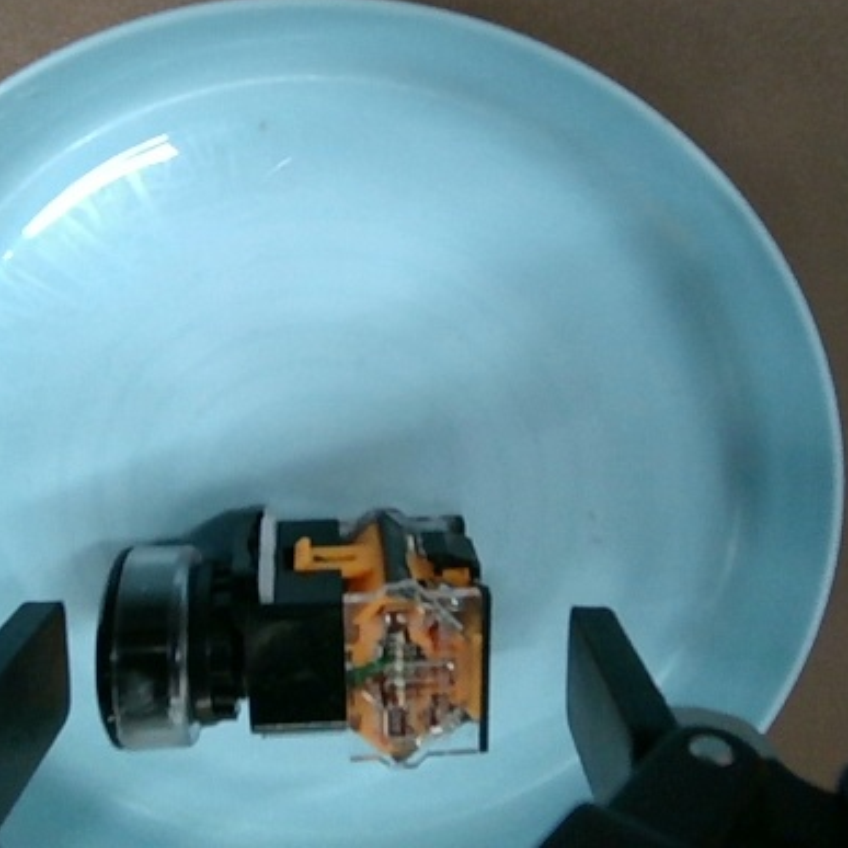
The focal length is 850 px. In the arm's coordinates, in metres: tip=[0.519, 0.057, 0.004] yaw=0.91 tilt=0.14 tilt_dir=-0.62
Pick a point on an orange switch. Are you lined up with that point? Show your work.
Orange switch: pixel (321, 647)
Where the gripper would land: (317, 652)
Offset right in the picture ~ 0.002 m
Offset up in the picture ~ 0.014 m
Picture right, in the arm's axes = (cos(yaw), sin(yaw)) = (cos(0.91), sin(0.91)) = (0.614, 0.790)
Picture up, in the arm's axes = (-sin(yaw), cos(yaw)) = (-0.790, 0.614)
Move = offset right * picture right + offset up * picture up = 0.002 * (0.614, 0.790) + 0.014 * (-0.790, 0.614) = (-0.010, 0.010) m
Target = tip + move = (0.519, 0.057) + (-0.010, 0.010) = (0.509, 0.067) m
Length of the move = sqrt((-0.010)**2 + 0.010**2) = 0.014 m
Lined up (within 0.02 m)? 0.014 < 0.02, so yes
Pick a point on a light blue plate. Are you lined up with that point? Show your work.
Light blue plate: pixel (321, 235)
Where the gripper would land: (317, 652)
Offset right in the picture ~ 0.002 m
Offset up in the picture ~ 0.080 m
Picture right, in the arm's axes = (cos(yaw), sin(yaw)) = (cos(0.91), sin(0.91)) = (0.614, 0.790)
Picture up, in the arm's axes = (-sin(yaw), cos(yaw)) = (-0.790, 0.614)
Move = offset right * picture right + offset up * picture up = 0.002 * (0.614, 0.790) + 0.080 * (-0.790, 0.614) = (-0.062, 0.051) m
Target = tip + move = (0.519, 0.057) + (-0.062, 0.051) = (0.457, 0.108) m
Length of the move = sqrt((-0.062)**2 + 0.051**2) = 0.080 m
Lined up (within 0.02 m)? 0.080 >= 0.02, so no
